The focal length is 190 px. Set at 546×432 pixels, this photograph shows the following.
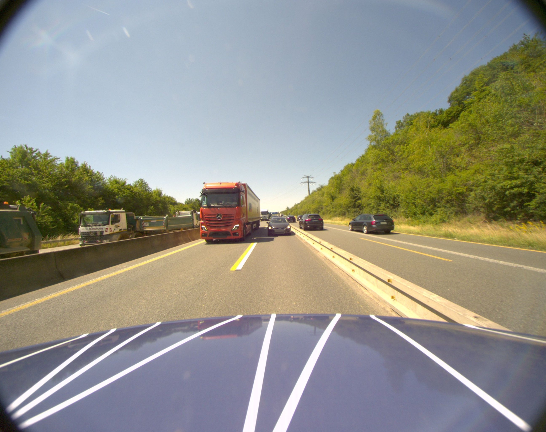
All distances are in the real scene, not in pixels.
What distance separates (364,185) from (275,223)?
26.6 meters

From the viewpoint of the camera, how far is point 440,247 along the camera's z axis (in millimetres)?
8575

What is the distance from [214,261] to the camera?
24.6 ft

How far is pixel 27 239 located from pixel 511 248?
61.6 ft

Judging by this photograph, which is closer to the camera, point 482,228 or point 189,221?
point 482,228

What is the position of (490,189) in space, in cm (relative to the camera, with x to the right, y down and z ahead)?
(1211, -161, 1073)

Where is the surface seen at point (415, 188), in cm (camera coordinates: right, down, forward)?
(1369, -286, 1858)

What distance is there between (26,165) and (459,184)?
5307cm

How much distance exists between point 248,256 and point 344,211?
30.4 metres

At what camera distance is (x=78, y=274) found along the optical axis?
5713 mm

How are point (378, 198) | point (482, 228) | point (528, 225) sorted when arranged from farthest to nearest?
point (378, 198) > point (482, 228) > point (528, 225)

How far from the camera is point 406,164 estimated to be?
24972 millimetres

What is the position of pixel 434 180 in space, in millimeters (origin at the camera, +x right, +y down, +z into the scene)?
(13819, -3198, 16486)

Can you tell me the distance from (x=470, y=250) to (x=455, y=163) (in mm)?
16085

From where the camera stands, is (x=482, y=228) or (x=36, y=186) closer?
(x=482, y=228)

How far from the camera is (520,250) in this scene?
24.2 ft

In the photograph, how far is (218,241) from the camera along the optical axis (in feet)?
43.7

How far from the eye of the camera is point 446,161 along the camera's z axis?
57.2 ft

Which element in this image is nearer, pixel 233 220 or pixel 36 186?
pixel 233 220

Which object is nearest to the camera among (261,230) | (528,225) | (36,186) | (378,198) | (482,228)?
(528,225)

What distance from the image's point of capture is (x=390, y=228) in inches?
437

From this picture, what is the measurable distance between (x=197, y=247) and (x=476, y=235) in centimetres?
1470

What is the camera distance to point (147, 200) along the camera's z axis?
4774 centimetres
